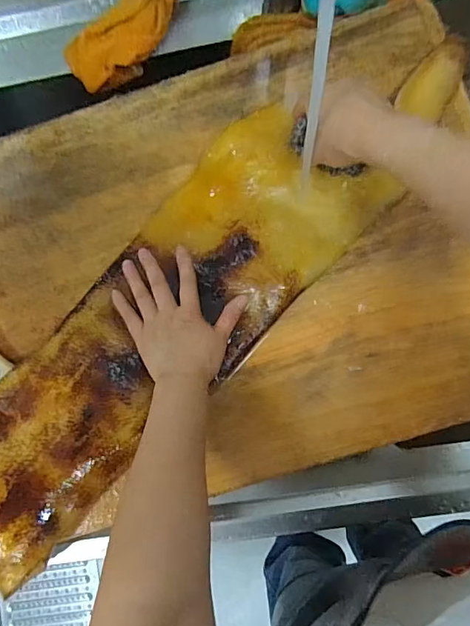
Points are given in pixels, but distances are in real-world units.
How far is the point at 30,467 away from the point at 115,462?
0.082 m

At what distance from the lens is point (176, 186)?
518 millimetres

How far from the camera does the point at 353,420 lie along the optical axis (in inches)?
18.51

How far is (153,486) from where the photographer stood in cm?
33.1

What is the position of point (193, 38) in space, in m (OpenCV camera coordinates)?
(-0.052, -0.339, 0.614)

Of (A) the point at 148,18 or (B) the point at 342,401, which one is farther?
(A) the point at 148,18

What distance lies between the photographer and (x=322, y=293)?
19.26 inches

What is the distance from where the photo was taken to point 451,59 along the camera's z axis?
0.514 meters

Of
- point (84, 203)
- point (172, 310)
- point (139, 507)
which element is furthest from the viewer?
point (84, 203)

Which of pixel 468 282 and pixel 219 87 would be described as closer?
pixel 468 282

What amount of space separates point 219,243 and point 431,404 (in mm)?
275

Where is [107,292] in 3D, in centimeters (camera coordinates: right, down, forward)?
(-13.6, -2.0, 49.5)

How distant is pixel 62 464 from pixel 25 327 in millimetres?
160

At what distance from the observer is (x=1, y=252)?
1.711 feet

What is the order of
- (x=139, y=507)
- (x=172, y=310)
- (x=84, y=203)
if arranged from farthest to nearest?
(x=84, y=203) > (x=172, y=310) > (x=139, y=507)

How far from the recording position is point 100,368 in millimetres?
467

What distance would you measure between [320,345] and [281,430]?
0.319 ft

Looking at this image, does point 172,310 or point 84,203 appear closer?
point 172,310

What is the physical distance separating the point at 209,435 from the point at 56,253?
261 millimetres

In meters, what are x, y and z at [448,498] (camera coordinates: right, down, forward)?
(0.223, 0.195, 0.468)

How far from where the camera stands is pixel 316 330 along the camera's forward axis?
48.5 cm

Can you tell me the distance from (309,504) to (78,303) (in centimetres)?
33.1

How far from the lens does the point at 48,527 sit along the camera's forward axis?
43.2 cm
